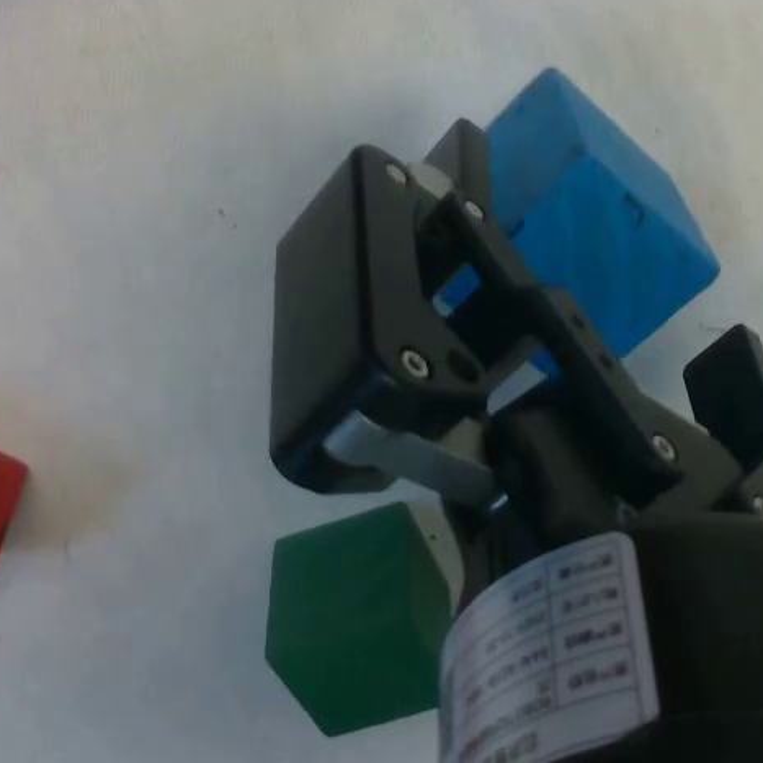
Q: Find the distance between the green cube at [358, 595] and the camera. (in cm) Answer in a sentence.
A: The green cube at [358, 595] appears at a camera distance of 31.6 cm.
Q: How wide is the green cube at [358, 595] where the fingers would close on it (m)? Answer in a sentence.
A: In reality, the green cube at [358, 595] is 0.065 m wide.
